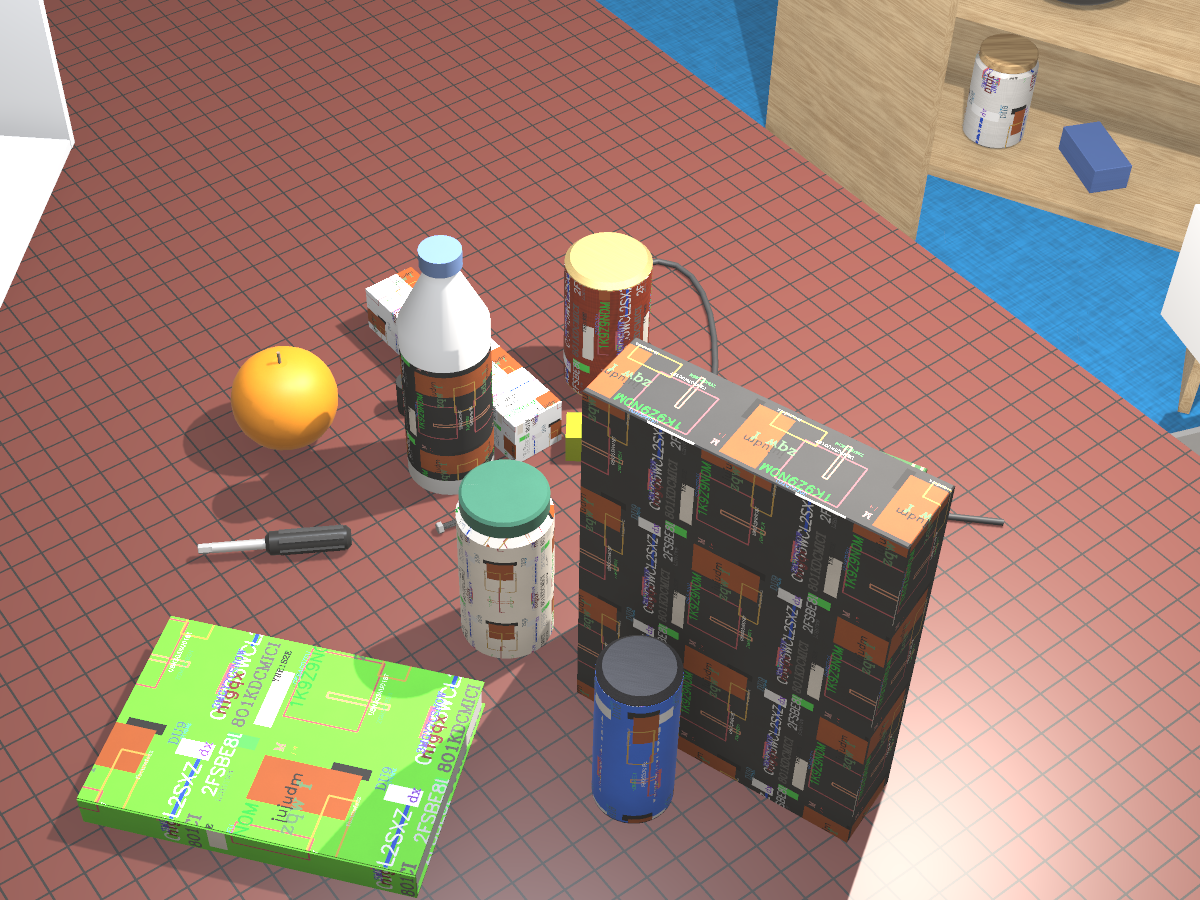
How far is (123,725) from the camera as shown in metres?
1.22

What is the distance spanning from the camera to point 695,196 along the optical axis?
1.65 metres

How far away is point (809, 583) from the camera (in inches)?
41.66

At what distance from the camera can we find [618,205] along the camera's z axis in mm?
1639

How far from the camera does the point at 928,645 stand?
1310 mm

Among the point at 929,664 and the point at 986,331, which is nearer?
the point at 929,664

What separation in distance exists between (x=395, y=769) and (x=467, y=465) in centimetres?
26.6

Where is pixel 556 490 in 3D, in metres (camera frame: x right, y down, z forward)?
(-0.032, 0.030, 1.404)

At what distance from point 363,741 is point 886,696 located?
341 mm

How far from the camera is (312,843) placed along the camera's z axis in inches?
45.72

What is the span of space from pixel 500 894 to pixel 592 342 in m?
0.44

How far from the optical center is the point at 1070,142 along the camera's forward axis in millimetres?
2650

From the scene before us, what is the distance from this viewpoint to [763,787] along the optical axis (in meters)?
1.21

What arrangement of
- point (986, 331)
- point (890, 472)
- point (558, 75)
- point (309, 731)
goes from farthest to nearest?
point (558, 75)
point (986, 331)
point (309, 731)
point (890, 472)

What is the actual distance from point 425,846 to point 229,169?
2.416 feet

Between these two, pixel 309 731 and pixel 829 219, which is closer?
pixel 309 731

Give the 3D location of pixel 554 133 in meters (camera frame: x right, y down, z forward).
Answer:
(-0.041, -0.287, 1.709)

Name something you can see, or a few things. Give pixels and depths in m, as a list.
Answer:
- jar [505, 558]: 1.212 m
- screwdriver [289, 541]: 1.342 m
